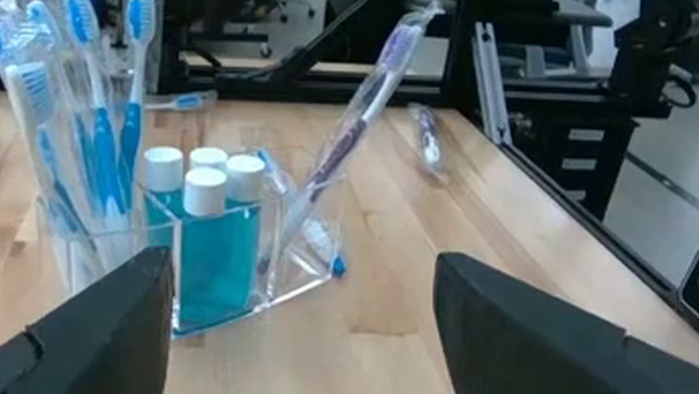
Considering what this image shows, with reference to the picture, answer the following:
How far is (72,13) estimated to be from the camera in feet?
1.011

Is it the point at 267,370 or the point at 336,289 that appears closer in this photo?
the point at 267,370

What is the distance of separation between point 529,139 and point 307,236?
0.513 m

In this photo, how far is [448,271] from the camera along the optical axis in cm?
10.7

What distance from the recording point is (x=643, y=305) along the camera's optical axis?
0.498m

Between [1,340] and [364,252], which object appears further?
[364,252]

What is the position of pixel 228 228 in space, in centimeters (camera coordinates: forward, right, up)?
(37.4, -7.0, -1.8)

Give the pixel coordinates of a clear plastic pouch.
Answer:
(198, 248)

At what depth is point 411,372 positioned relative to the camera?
395 millimetres

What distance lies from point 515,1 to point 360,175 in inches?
22.33

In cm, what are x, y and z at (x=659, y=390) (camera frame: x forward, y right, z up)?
(6.9, 2.9, -1.8)

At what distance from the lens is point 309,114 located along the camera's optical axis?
77.5 centimetres

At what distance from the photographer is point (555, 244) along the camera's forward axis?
558 millimetres

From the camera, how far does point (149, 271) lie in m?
0.095

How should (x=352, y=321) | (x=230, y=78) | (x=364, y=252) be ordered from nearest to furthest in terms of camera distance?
(x=352, y=321) → (x=364, y=252) → (x=230, y=78)

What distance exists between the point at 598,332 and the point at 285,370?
314 mm

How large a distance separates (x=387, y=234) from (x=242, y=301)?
0.159m

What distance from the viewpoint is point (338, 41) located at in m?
0.841
